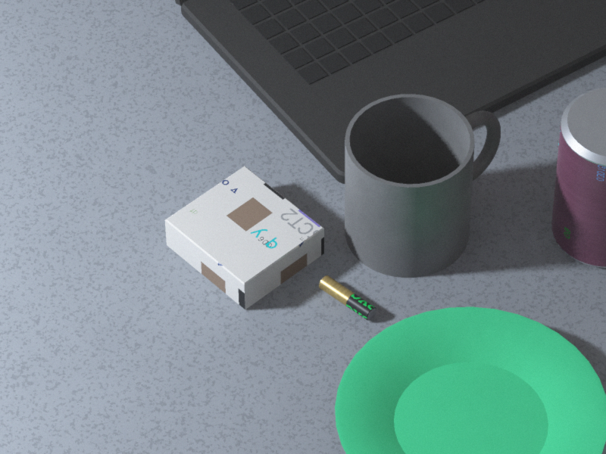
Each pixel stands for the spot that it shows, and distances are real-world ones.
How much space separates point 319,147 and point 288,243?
0.108 meters

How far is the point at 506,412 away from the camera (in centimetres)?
176.5

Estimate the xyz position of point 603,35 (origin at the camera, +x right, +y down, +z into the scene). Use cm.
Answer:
(22.3, -14.2, 199.0)

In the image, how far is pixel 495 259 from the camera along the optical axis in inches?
73.20

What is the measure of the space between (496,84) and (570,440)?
0.327 metres

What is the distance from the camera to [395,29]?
1.995 m

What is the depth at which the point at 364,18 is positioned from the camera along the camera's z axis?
2003 millimetres

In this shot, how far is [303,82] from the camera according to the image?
195.9 centimetres

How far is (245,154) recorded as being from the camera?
1.928 metres

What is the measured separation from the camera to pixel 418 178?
189.6cm

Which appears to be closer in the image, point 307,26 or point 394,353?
point 394,353

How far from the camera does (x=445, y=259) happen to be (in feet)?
6.058

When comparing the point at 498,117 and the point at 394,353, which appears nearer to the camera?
the point at 394,353

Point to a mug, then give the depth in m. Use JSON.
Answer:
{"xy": [412, 154], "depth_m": 1.879}

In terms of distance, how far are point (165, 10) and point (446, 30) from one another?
0.214m

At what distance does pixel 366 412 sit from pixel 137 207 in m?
0.250

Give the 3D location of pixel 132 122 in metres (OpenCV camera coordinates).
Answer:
(-0.124, -0.076, 1.950)
